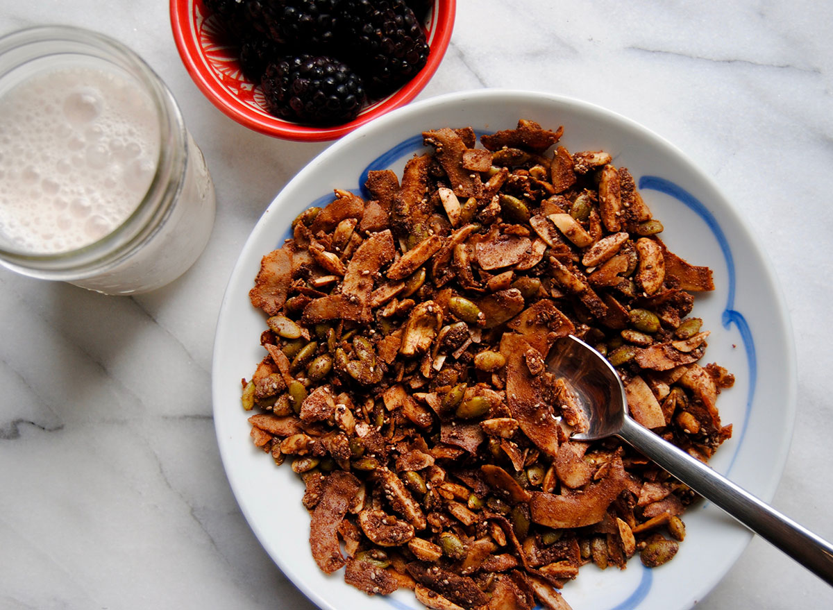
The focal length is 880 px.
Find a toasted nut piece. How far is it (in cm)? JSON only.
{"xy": [609, 198], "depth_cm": 26.8}
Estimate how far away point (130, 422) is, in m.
0.30
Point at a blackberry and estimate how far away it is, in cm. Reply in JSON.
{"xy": [312, 90], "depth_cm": 26.4}
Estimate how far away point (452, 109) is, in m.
0.27
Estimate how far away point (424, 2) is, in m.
0.28
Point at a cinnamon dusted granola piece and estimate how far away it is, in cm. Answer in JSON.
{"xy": [527, 395], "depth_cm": 25.9}
